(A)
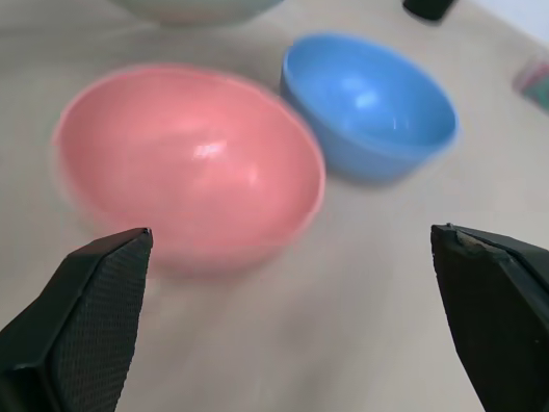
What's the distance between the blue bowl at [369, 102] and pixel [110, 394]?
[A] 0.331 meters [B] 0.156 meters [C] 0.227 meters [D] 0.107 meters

[A] 0.331 meters

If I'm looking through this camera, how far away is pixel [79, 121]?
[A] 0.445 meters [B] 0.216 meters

[B] 0.216 meters

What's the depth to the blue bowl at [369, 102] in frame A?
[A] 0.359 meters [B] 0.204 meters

[A] 0.359 meters

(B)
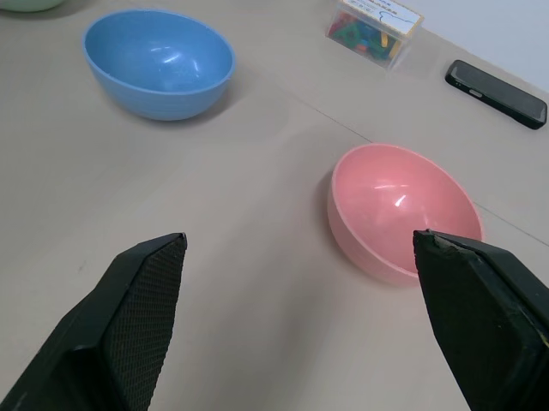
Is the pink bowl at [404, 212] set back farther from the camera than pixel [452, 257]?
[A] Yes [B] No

[A] Yes

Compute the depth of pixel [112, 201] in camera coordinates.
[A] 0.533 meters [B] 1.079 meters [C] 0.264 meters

[C] 0.264 meters

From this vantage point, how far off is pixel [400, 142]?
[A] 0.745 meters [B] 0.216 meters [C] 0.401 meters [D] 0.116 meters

[C] 0.401 meters

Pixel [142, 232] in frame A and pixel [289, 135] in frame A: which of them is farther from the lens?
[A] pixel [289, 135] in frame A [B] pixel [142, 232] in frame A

[A] pixel [289, 135] in frame A

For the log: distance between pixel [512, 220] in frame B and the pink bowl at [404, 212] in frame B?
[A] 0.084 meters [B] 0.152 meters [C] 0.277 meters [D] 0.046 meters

[B] 0.152 meters

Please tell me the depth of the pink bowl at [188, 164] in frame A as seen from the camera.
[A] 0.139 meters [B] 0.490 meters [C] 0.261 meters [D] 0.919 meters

[C] 0.261 meters

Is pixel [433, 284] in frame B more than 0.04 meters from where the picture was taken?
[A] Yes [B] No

[A] Yes

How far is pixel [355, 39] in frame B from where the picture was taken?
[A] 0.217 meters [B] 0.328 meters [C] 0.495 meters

[C] 0.495 meters

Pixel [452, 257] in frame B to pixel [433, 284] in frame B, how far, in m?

0.012 meters

